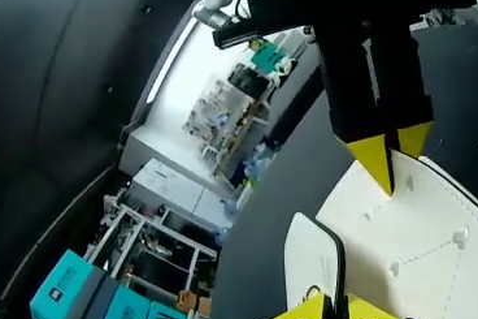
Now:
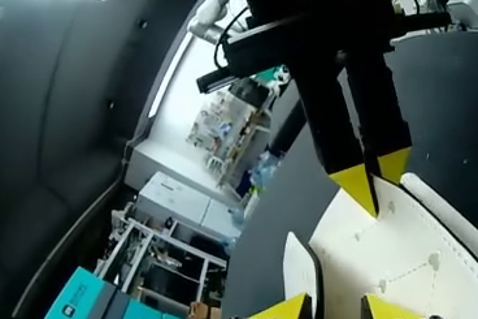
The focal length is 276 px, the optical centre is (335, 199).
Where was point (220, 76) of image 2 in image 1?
[240, 30]
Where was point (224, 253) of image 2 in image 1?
[214, 243]
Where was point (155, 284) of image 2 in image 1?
[144, 271]
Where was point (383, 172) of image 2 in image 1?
[403, 146]
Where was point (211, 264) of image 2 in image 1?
[201, 254]
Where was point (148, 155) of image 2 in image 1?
[144, 141]
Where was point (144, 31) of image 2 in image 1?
[147, 17]
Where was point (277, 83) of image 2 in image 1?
[277, 75]
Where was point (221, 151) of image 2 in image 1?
[217, 141]
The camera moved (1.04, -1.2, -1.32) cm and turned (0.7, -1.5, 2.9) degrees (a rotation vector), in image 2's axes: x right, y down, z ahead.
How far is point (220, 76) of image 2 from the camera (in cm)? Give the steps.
In image 1: (240, 30)
Lens distortion: too large to triangulate
Depth ≈ 11.1 cm
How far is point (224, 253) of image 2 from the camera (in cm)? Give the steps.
In image 1: (214, 243)
Lens distortion: too large to triangulate
Depth ≈ 370.6 cm
